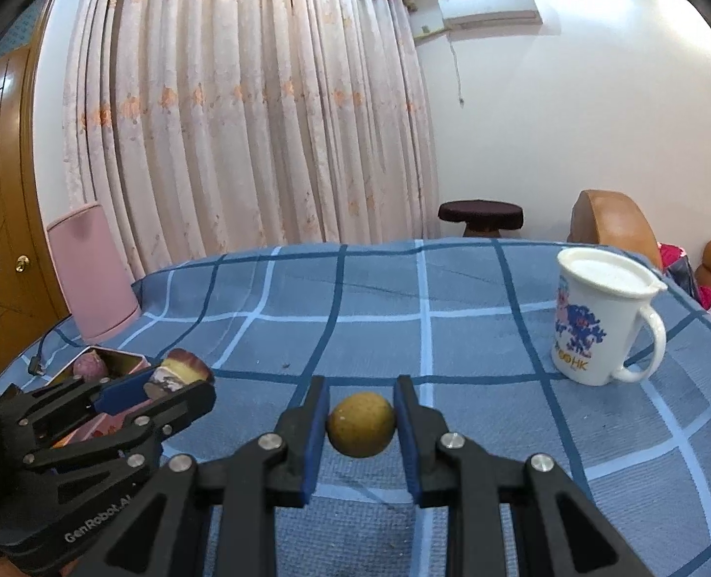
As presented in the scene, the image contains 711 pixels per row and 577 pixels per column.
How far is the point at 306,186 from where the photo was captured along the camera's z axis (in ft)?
4.61

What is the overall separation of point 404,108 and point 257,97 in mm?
1244

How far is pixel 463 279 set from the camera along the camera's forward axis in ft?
1.12

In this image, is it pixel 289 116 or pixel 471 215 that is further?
pixel 471 215

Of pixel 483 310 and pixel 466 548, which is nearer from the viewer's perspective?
pixel 466 548

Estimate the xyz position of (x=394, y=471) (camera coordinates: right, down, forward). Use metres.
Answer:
(0.024, 0.111, 0.157)

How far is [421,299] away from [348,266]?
0.345ft

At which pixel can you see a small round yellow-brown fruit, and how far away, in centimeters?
(361, 424), 9.7 centimeters

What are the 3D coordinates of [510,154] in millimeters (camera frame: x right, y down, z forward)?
(1215, -1080, 1978)

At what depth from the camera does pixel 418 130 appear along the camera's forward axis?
6.878 feet

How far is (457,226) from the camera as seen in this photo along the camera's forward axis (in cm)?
243.0

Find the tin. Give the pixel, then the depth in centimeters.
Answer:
(118, 359), 24.7 centimeters

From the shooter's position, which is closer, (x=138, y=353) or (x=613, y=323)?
(x=613, y=323)

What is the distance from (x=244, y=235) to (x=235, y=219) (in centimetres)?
8.4

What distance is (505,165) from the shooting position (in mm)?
2041

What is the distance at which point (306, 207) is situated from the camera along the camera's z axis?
1433mm

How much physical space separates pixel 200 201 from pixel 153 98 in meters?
0.52

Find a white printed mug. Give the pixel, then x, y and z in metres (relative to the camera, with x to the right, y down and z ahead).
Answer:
(600, 322), at (0.180, 0.021, 0.164)

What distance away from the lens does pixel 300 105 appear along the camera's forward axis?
1.30 metres

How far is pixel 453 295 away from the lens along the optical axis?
334mm
